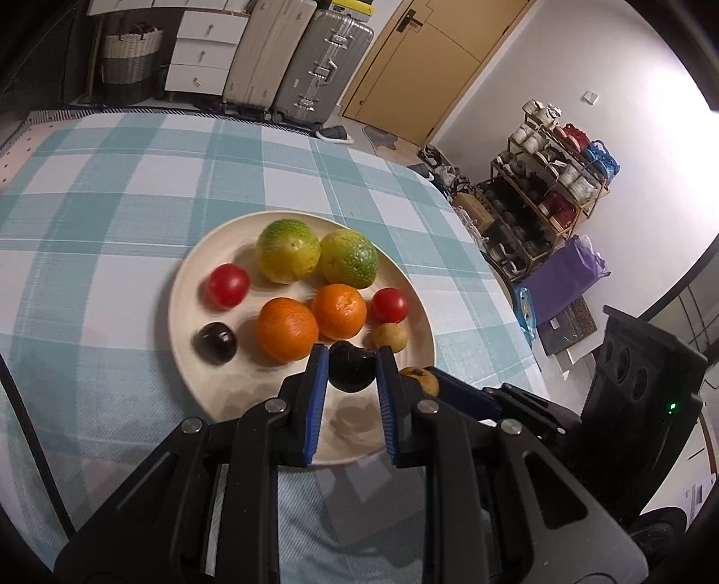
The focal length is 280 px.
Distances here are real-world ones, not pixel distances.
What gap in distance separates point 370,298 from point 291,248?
10.4 centimetres

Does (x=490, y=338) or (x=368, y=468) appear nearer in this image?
(x=368, y=468)

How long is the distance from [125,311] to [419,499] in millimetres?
278

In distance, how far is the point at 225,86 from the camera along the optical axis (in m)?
1.14

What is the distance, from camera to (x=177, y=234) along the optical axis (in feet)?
0.71

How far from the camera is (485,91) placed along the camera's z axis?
6.936 ft

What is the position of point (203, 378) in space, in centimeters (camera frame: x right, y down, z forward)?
(-9.8, 6.4, 15.5)

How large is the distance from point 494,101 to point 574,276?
6.397 feet

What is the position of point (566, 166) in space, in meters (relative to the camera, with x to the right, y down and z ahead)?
(1.323, -0.711, 1.214)

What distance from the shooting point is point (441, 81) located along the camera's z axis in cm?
209.6

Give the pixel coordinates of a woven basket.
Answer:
(130, 54)

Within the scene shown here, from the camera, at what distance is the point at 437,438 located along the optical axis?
63 mm

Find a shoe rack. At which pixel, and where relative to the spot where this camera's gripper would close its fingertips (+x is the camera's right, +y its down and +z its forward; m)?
[539,193], offset (1.251, -0.619, 1.337)

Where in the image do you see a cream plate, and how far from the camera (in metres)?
(189, 288), 0.178 metres

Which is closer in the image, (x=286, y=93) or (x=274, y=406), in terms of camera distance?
(x=274, y=406)

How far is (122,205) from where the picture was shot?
7.83 inches

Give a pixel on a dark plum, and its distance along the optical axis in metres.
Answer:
[215,342], 0.159 metres

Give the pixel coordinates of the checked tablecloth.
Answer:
(113,189)

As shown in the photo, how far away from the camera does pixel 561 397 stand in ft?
4.31

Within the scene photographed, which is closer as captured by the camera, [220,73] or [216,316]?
[216,316]

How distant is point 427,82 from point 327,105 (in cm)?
140.0

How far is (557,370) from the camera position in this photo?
1.45m

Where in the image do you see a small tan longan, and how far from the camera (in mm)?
[391, 337], 228 mm
